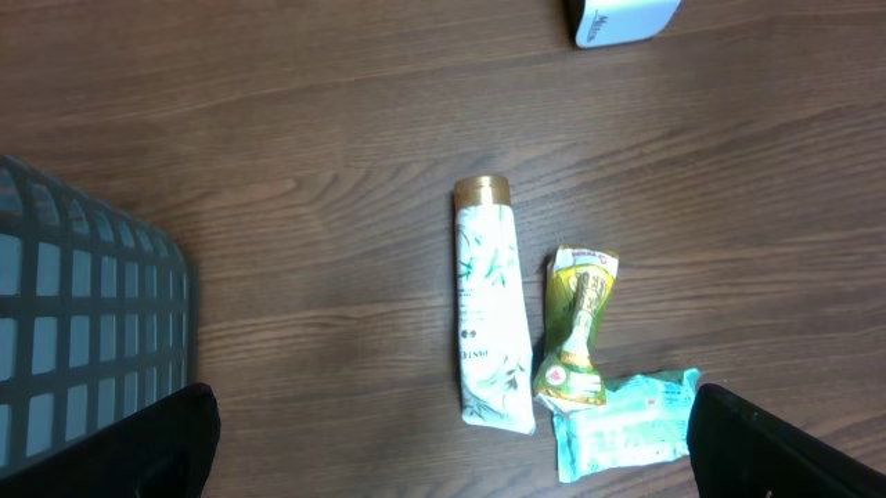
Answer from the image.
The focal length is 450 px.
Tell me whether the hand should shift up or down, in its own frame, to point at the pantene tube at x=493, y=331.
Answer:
Down
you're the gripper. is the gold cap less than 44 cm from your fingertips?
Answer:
Yes
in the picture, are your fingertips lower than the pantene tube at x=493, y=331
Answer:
Yes
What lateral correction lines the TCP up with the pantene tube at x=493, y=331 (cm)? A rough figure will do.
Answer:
Right: 4 cm
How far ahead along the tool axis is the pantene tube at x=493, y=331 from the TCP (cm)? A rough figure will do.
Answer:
22 cm
